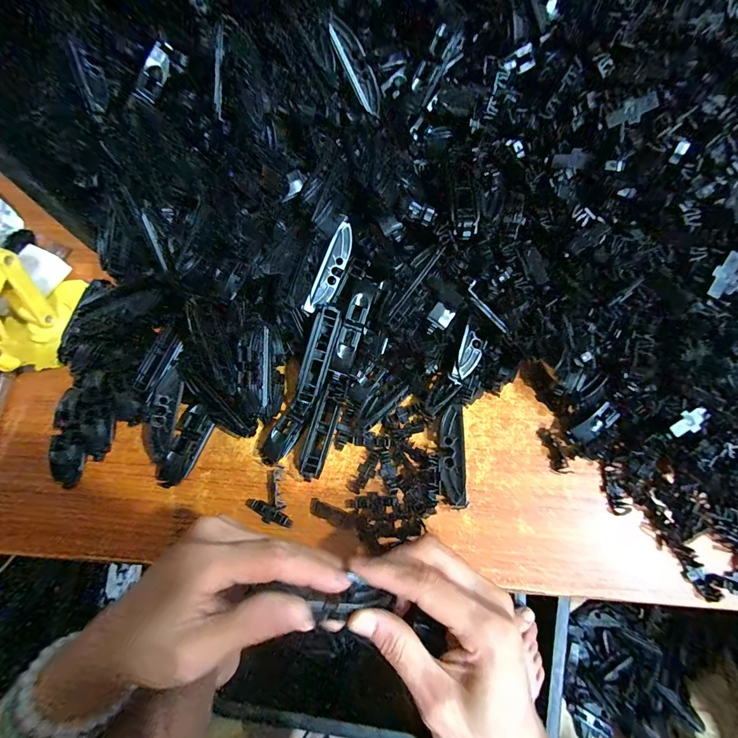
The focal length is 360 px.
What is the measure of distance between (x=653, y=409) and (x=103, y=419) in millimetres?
417

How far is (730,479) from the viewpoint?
0.250 metres

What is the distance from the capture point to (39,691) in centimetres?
20.8

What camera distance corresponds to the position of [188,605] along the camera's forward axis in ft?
0.538

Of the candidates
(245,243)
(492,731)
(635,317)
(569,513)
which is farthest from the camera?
(245,243)

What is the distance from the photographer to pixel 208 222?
0.298 m

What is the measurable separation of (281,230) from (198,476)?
210mm

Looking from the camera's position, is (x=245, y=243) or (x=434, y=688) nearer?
(x=434, y=688)

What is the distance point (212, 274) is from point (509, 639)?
305mm

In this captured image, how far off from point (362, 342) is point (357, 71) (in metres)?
0.225

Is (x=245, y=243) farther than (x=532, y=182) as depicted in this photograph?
Yes

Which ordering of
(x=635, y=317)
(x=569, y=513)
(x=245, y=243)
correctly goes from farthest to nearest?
1. (x=245, y=243)
2. (x=569, y=513)
3. (x=635, y=317)

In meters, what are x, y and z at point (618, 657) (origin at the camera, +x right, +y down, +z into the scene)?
(0.449, 0.519, 0.653)

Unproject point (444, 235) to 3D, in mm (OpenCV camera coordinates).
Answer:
(55, -97, 264)

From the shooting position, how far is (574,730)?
0.652 meters

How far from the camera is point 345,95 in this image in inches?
12.04

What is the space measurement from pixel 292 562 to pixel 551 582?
7.38 inches

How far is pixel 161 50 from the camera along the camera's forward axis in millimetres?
286

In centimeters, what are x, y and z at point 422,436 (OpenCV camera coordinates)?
(4.3, 5.4, 29.2)

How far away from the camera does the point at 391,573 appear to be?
189mm

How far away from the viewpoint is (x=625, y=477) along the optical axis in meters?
0.269

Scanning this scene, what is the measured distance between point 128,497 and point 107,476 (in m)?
0.026

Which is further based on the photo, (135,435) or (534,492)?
(135,435)
